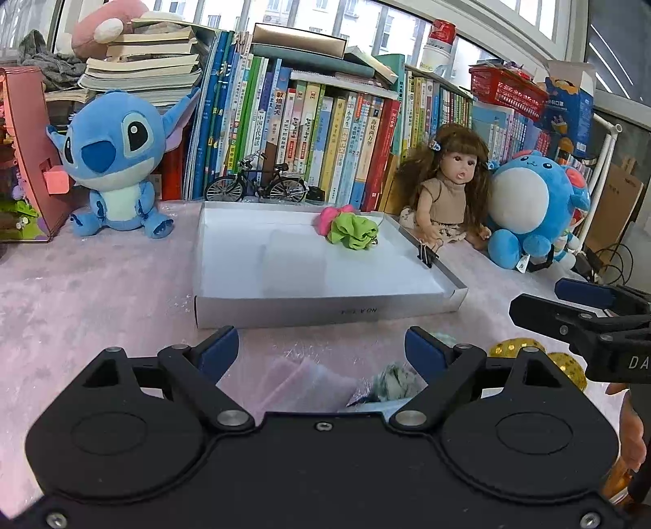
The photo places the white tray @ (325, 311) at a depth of 27.6 cm.
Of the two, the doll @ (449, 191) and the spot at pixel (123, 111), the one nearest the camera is the spot at pixel (123, 111).
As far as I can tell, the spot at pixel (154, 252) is 32.7 cm from the camera.
